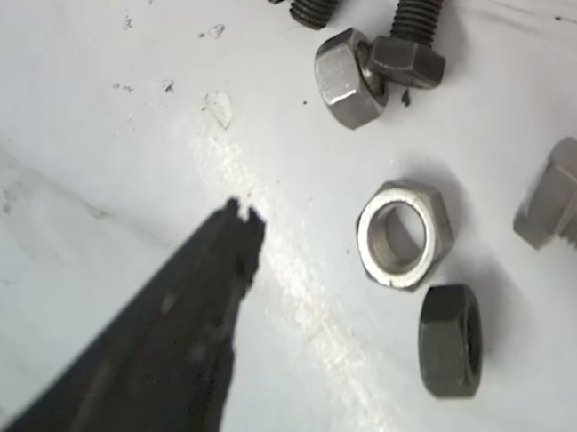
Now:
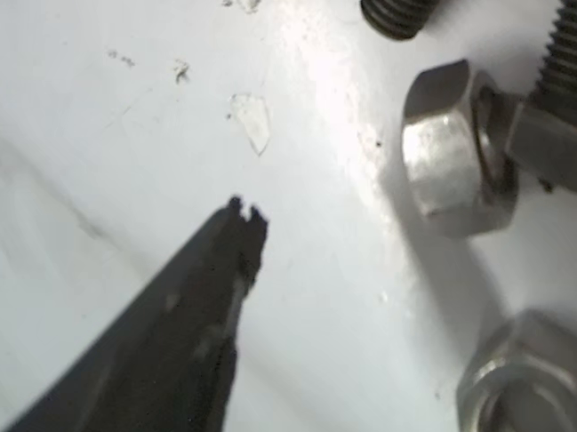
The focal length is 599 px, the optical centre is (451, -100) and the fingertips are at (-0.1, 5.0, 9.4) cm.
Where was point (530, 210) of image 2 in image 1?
[396, 115]
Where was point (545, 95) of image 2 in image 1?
[394, 33]
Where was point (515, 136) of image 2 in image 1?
[375, 49]
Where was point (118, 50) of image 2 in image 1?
[120, 82]
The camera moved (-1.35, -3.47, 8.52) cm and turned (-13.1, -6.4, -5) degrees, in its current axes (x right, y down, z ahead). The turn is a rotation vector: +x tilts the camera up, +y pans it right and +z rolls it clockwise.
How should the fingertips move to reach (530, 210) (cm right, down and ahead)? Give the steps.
Match in image 1: (396, 115)
Lens distortion: small
Corrected for the turn = (396, 115) rotated by (13.1, 6.4, 5) degrees = (453, -33)
Disparity in y = -33 - 210 = -243 px
Pixels from centre = -33 - (-100) = 67 px
Depth = (focal length * move down - pixels from centre * move ahead) / disparity = (599 * (-3.47) - 67 * 8.52) / (-243) = (-2078.53 - 570.84) / (-243) = -2649.37 / (-243) = 10.9 cm
Right of the camera ≈ 1.4 cm
Down from the camera ≈ 5.3 cm
Offset = (right, down, depth) - fingertips = (1.4, 5.3, 10.9) - (-0.1, 5.0, 9.4) = (1.5, 0.3, 1.5) cm
Between the fingers? maybe
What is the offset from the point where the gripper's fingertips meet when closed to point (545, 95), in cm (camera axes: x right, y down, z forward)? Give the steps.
Match in image 1: (394, 33)
Lens distortion: small
Corrected for the turn = (394, 33) rotated by (13.1, 6.4, 5) degrees = (457, -109)
Disparity in y = -109 - 95 = -204 px
Pixels from centre = -109 - (-100) = -9 px
Depth = (focal length * move down - pixels from centre * move ahead) / disparity = (599 * (-3.47) - (-9) * 8.52) / (-204) = (-2078.53 - (-76.68)) / (-204) = -2001.85 / (-204) = 9.8 cm
Right of the camera ≈ 1.5 cm
Down from the camera ≈ 3.0 cm
Offset = (right, down, depth) - fingertips = (1.5, 3.0, 9.8) - (-0.1, 5.0, 9.4) = (1.6, -2.0, 0.4) cm
Between the fingers? maybe
